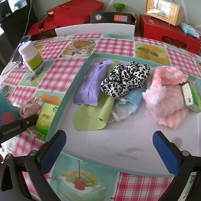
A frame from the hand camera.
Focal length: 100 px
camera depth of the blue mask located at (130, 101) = 18.3 cm
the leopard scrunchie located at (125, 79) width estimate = 5.0 cm
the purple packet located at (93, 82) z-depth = 18.8 cm
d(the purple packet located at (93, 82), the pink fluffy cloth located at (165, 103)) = 13.1 cm
